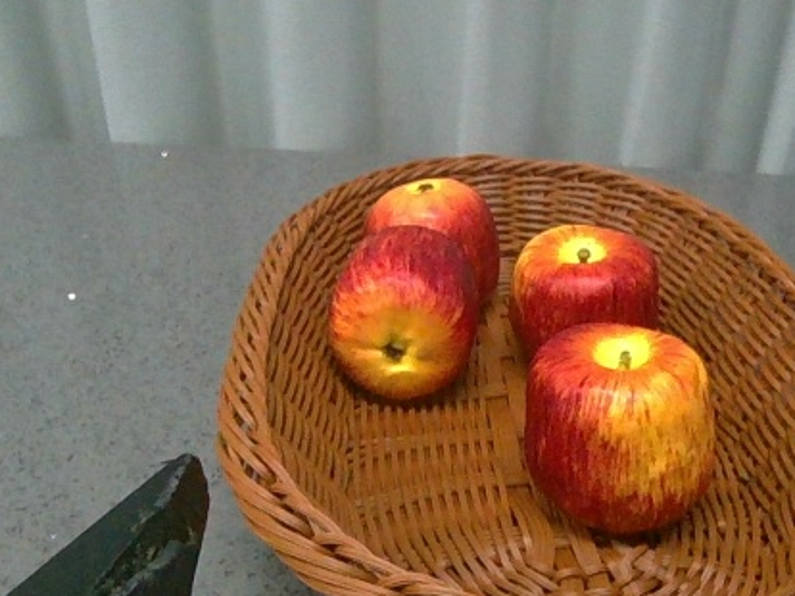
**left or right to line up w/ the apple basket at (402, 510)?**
Left.

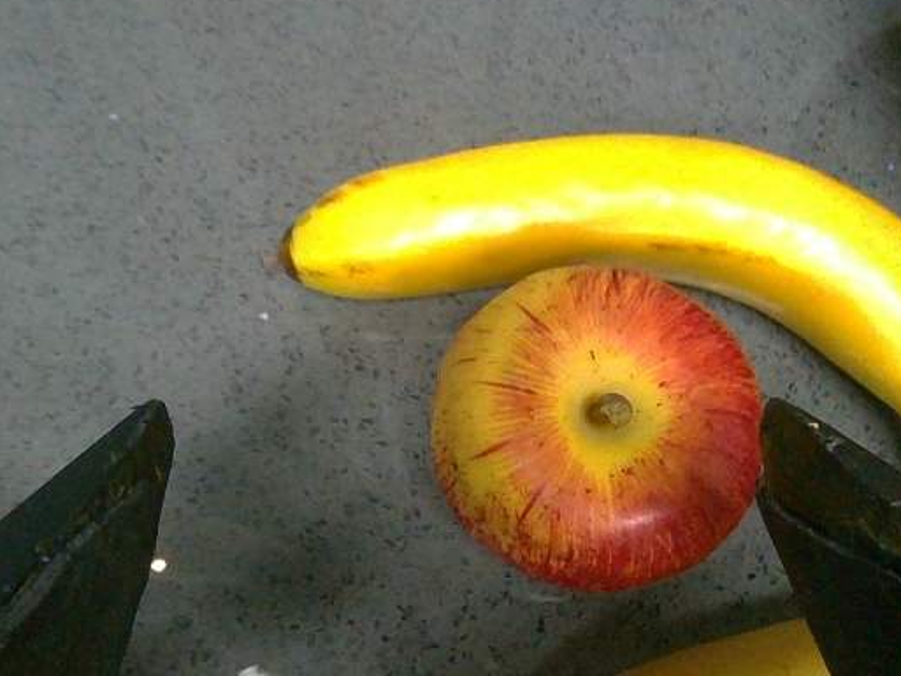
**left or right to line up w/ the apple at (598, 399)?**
Right.

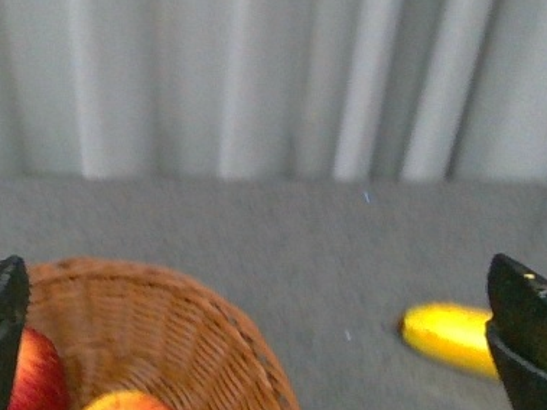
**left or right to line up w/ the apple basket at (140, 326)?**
Left.

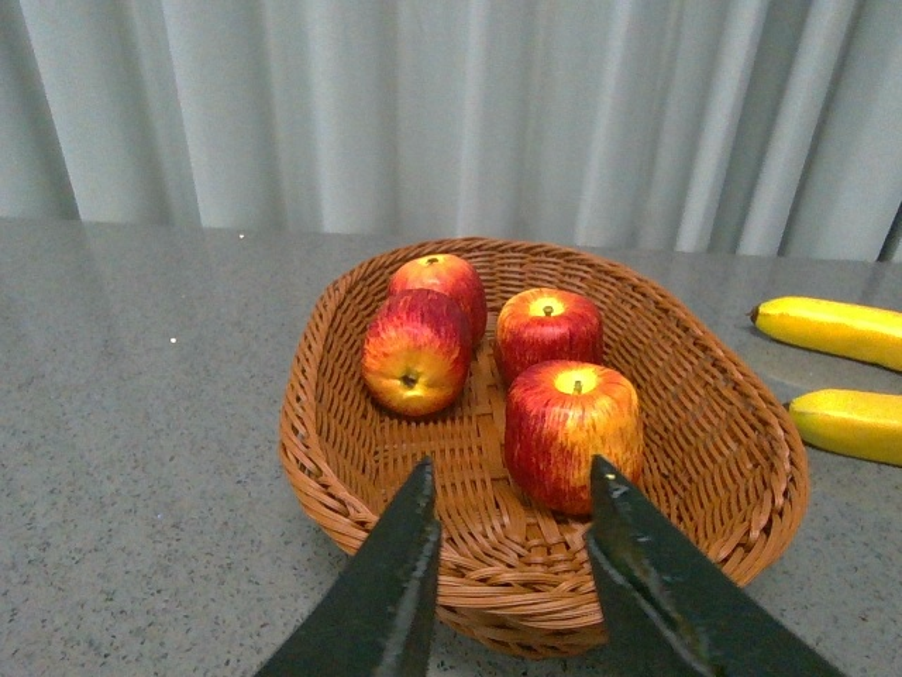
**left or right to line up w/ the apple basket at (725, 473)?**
Right.

